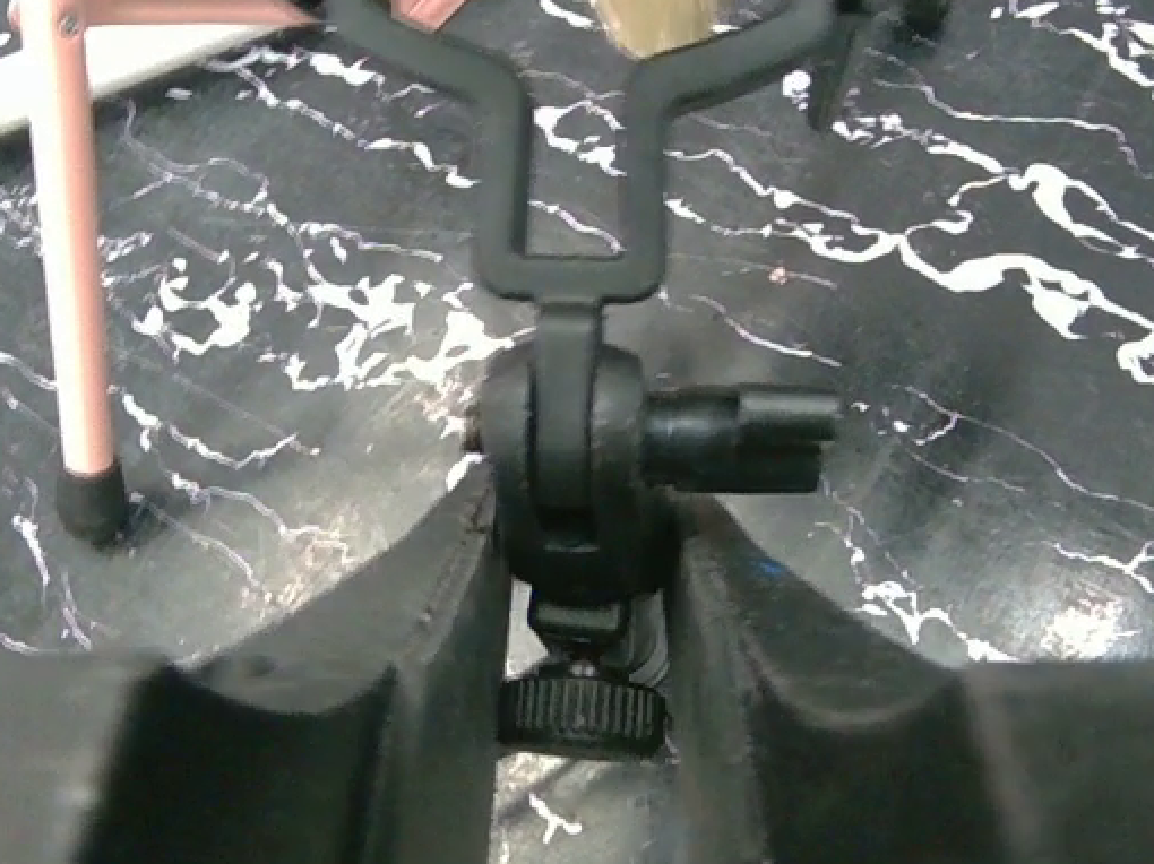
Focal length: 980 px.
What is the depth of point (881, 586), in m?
0.282
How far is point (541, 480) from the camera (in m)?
0.107
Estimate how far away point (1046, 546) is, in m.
0.284
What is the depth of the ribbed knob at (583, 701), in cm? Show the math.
Actual size ≈ 1.1 cm
Edges: (583, 663), (583, 756)
Size in pixels = 756 − 663 = 93 px
Distance = focal length × actual size ÷ size in pixels = 980 × 1.1 ÷ 93 = 11.6 cm
